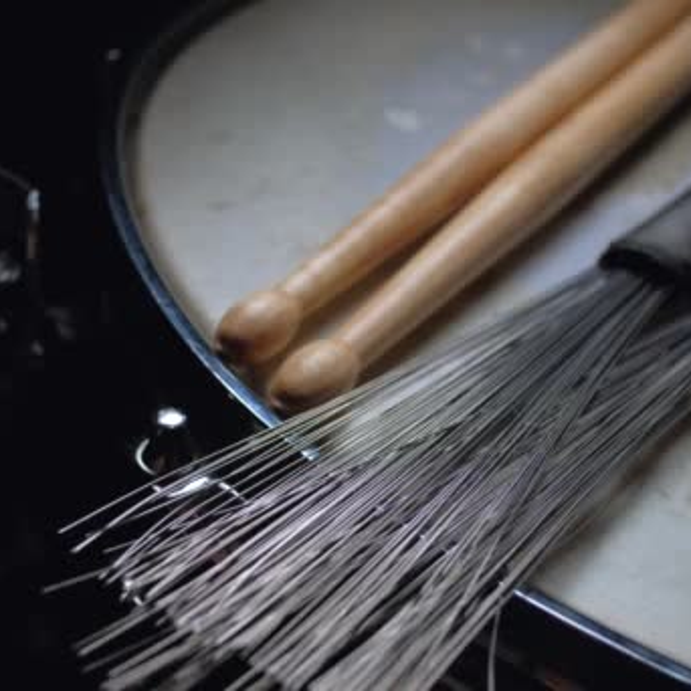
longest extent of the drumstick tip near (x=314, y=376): 15 mm
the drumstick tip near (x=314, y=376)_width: 9 mm
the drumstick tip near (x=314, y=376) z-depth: 257 mm
